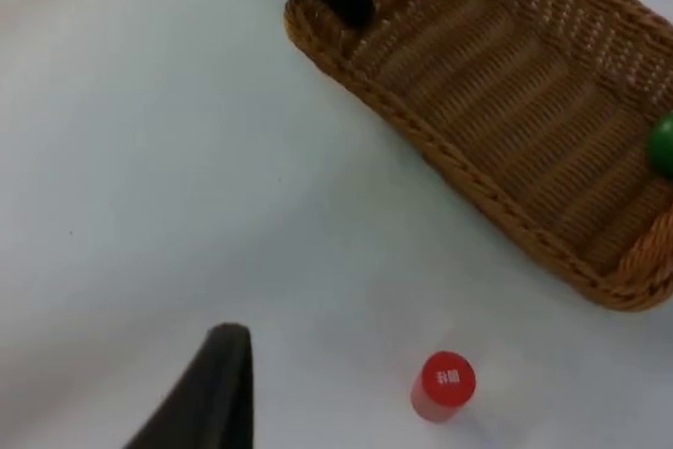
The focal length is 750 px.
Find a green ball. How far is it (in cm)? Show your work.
Location: (666, 134)
Endpoints: (664, 116), (664, 175)
Apparent size = 175 - 116 = 59 px
True size ≈ 3.8 cm
Distance = focal length × true size / apparent size = 750 × 3.8 / 59 = 48.3 cm
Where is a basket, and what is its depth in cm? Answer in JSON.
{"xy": [526, 74], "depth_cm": 54.9}
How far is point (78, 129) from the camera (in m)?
0.56
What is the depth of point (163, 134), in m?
0.56
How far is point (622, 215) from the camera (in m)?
0.49
